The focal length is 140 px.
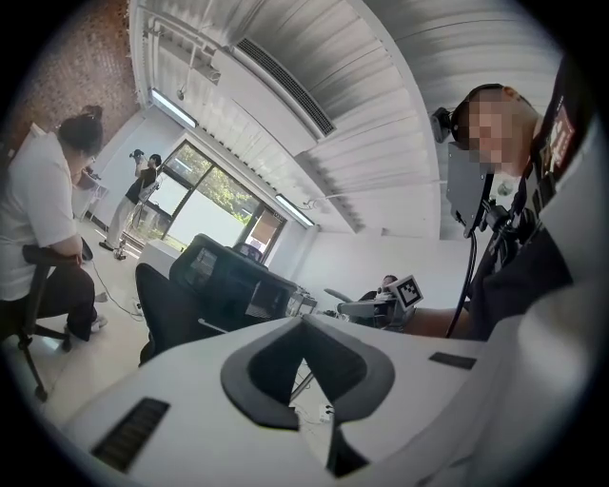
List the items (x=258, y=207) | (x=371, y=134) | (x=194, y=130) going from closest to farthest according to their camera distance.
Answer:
(x=371, y=134), (x=194, y=130), (x=258, y=207)

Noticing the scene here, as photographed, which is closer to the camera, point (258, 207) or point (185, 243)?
point (185, 243)

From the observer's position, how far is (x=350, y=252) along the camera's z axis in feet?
15.530

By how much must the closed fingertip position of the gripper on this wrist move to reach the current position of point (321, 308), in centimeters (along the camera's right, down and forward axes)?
(43.0, 219.1, 426.9)

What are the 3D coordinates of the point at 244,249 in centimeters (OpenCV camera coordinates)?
(-76.6, 11.7, 163.4)

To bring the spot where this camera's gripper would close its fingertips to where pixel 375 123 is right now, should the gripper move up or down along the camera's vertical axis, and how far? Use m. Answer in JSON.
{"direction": "up", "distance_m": 1.830}

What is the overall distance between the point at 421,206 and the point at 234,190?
5.585 metres

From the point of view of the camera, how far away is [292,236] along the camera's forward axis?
5933 millimetres

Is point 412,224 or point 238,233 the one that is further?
point 238,233

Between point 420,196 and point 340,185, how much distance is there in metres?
1.864

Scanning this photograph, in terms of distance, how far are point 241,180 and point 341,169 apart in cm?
344.1

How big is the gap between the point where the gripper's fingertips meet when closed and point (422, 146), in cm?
274.7

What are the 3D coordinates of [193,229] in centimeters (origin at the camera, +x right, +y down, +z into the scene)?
(-355.1, -32.0, 376.2)

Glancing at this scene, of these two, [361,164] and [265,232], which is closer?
[361,164]

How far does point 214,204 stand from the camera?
164.12 inches

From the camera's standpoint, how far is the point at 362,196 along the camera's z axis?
345.0 cm

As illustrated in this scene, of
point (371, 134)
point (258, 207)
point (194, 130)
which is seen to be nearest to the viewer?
point (371, 134)

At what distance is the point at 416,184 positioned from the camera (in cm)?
222.9

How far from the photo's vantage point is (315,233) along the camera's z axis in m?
6.232

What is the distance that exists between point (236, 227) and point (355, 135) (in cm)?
450.5

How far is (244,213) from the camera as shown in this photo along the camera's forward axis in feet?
16.121

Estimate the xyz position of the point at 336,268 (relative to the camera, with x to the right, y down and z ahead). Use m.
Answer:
(0.980, 0.985, 4.774)

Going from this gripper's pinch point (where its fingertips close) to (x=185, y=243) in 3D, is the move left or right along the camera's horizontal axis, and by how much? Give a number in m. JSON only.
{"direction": "left", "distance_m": 3.760}

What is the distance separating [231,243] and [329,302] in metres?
3.871

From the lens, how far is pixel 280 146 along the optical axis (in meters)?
2.672

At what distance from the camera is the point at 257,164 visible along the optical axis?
155.98 inches

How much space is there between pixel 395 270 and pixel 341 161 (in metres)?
3.136
